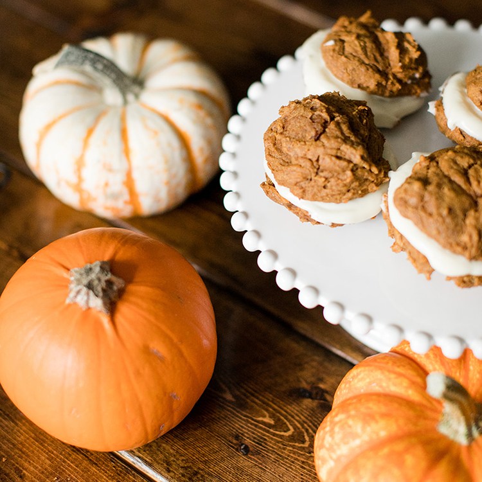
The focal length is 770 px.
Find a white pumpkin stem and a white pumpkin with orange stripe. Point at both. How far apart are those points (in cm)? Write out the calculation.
White pumpkin stem: at (99, 69), depth ≈ 41.0 cm
White pumpkin with orange stripe: at (124, 124), depth ≈ 41.7 cm
Gap across the image ≈ 3.1 cm
Depth gap = 41.7 - 41.0 = 0.7 cm
Total distance = √(gap across the image² + depth gap²) = √(3.1² + 0.7²) = 3.2 cm
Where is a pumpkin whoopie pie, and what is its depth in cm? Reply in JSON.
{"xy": [326, 160], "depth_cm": 31.9}
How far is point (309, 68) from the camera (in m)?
0.359
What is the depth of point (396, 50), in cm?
35.4
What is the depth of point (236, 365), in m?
0.395
